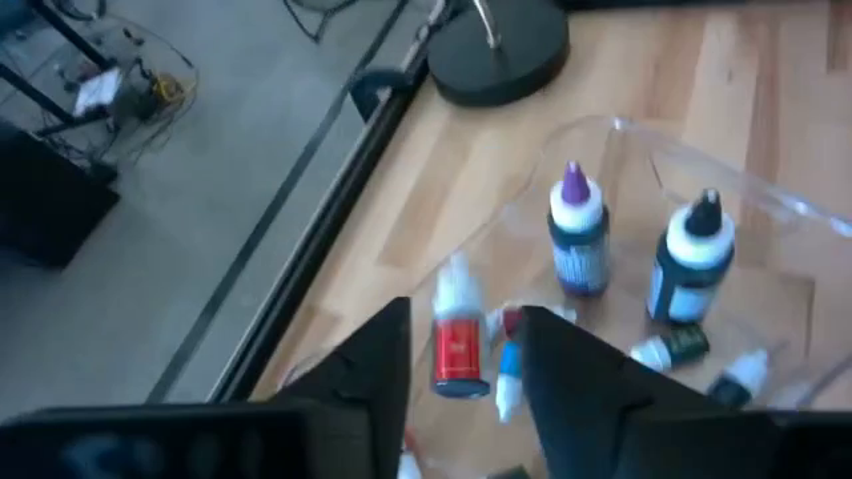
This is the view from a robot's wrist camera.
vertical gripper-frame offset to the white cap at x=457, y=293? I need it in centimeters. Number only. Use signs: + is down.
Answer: -0.7
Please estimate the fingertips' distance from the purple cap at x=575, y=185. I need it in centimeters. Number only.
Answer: 14.6
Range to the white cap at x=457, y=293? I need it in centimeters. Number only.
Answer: 10.8
